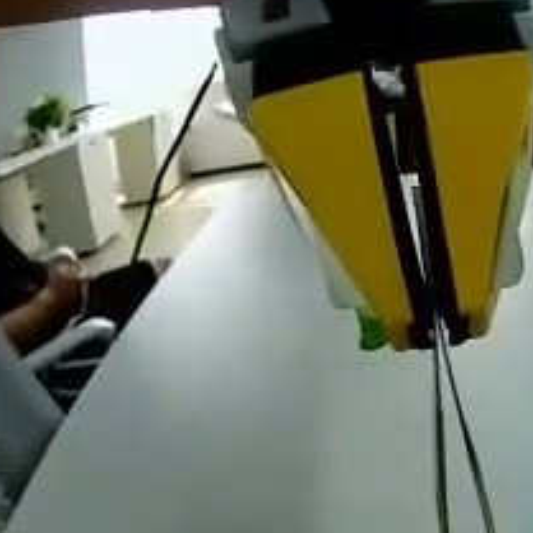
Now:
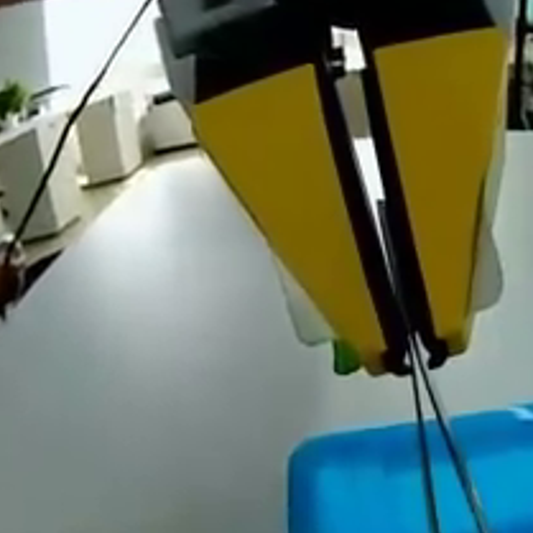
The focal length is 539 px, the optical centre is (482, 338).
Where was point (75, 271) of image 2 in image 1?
[191, 289]
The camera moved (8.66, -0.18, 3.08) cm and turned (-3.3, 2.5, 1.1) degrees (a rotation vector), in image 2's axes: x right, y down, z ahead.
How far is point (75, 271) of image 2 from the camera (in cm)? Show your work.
In image 1: (191, 289)
Lens distortion: too large to triangulate
Estimated depth ≈ 37.1 cm
